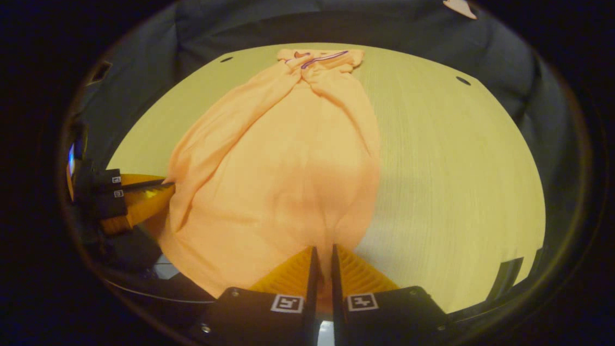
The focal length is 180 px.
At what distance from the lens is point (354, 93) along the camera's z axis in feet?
0.768

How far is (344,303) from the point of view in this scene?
0.190 ft

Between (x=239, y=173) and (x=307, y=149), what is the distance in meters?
0.078

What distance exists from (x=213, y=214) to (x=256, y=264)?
69mm

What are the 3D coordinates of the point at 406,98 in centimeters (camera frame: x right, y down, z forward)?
(16.1, -14.3, 23.2)

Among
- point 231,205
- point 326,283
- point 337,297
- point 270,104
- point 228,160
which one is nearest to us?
point 337,297

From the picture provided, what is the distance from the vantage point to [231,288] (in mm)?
65

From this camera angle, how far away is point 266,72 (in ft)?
1.021

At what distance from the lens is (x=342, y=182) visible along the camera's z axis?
15.8 centimetres

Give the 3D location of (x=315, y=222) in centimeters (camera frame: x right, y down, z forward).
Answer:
(0.7, 4.7, 14.1)

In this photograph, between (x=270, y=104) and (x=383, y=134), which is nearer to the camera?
(x=383, y=134)

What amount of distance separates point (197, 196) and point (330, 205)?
0.467ft

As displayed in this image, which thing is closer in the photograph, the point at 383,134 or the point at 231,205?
the point at 231,205

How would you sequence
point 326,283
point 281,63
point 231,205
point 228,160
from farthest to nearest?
point 281,63, point 228,160, point 231,205, point 326,283

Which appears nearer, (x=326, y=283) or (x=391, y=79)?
(x=326, y=283)

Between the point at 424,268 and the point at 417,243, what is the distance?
2.8cm

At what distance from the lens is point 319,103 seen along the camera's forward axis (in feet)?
0.758

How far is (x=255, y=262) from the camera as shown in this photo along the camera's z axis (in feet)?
0.412

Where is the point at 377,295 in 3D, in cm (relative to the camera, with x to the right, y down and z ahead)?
(3.2, 6.6, 5.8)

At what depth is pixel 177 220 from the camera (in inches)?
5.80

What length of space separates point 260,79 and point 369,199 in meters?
0.314

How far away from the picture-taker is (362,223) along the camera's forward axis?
0.136 metres

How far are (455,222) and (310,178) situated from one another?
0.154m
